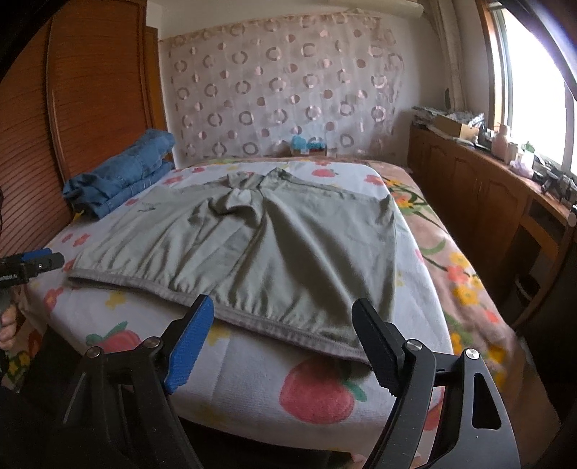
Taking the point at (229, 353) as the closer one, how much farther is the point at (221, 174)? 12.4 inches
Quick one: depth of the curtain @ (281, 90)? 66.7 inches
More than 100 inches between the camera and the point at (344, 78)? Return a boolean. False
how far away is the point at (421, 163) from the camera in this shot 63.2 inches
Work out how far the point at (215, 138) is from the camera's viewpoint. 78.8 inches
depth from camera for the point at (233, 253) 8.9 inches
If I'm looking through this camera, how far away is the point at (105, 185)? 12.7 inches
